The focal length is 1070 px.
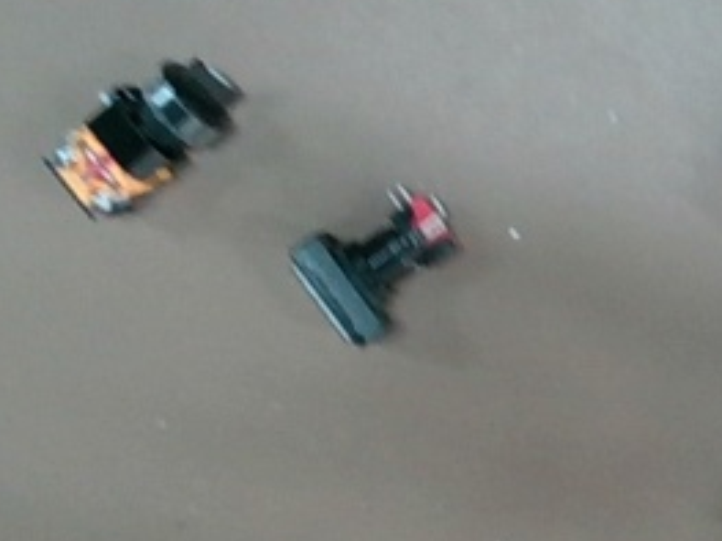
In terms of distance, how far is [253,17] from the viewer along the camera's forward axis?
0.470 metres

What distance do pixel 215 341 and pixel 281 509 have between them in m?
0.083

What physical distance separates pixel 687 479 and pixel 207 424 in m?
0.219

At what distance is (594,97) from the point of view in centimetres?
44.5

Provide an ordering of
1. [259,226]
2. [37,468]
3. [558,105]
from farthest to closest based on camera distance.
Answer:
1. [37,468]
2. [259,226]
3. [558,105]

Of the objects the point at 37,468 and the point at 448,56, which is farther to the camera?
the point at 37,468

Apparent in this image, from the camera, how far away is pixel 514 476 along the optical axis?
0.477 meters

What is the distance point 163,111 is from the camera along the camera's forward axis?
0.455 metres

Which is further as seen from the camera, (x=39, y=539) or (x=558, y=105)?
(x=39, y=539)

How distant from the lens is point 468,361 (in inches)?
18.64

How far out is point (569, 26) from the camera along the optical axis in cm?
44.3

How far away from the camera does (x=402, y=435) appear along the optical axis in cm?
48.5

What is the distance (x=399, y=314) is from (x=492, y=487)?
3.52 inches

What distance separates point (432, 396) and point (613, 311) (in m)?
0.090

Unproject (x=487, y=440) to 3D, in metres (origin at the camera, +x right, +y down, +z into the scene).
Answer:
(0.057, 0.077, 0.477)

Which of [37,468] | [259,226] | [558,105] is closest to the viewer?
[558,105]

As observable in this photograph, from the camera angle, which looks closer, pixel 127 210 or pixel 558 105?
pixel 558 105

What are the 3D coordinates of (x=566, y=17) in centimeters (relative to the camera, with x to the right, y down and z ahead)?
(8.7, -10.7, 44.3)

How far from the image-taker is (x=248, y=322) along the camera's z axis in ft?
1.610

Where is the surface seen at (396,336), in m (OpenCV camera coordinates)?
(0.017, 0.029, 0.478)

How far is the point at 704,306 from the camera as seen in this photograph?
0.449 meters

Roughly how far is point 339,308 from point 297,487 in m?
0.096

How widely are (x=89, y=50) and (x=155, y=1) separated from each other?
0.036 m
